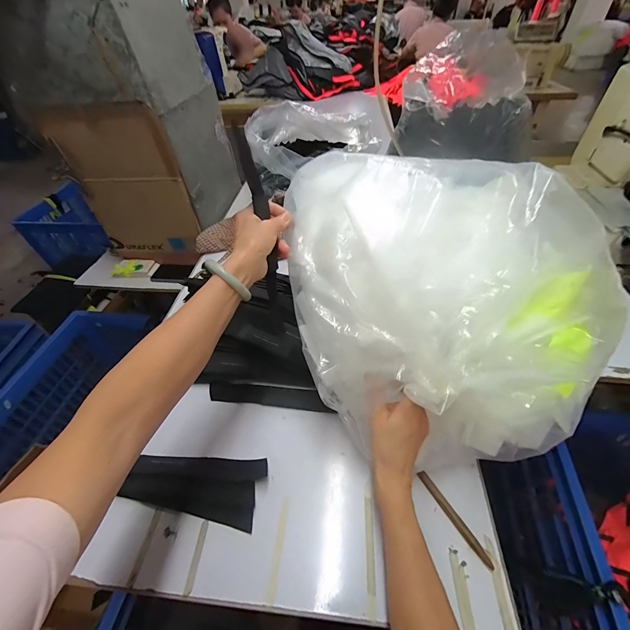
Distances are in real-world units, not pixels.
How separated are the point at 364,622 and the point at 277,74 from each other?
2369 millimetres

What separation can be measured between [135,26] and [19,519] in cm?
83.1

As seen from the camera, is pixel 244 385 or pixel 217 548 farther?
pixel 244 385

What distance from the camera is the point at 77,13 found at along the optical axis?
554 millimetres

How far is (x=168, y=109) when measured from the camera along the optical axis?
2.262 ft

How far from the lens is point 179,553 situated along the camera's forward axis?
15.63 inches

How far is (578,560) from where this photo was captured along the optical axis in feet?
2.024

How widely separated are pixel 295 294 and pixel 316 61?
209.5 cm

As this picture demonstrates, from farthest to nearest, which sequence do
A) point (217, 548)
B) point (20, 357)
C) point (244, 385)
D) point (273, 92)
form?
point (273, 92), point (20, 357), point (244, 385), point (217, 548)

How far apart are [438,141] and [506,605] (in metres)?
0.897

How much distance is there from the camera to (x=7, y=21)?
1.872ft

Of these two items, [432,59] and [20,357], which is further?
[20,357]

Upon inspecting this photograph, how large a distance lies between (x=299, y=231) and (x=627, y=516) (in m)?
0.924

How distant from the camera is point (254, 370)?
57.0 cm

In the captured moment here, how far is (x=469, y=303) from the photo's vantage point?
32.8 centimetres

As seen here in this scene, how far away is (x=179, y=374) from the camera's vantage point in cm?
30.8

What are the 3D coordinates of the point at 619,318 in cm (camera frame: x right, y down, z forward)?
(31.4, 0.4, 31.6)

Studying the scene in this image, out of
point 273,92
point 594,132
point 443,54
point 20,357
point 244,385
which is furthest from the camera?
point 273,92

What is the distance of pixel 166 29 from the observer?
702mm

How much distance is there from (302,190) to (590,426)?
112.5 centimetres

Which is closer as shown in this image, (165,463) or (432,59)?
(165,463)

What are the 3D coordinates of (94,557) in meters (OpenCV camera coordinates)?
(-0.281, 0.309, 0.389)

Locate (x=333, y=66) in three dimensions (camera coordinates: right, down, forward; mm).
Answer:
(110, -1482, 1821)
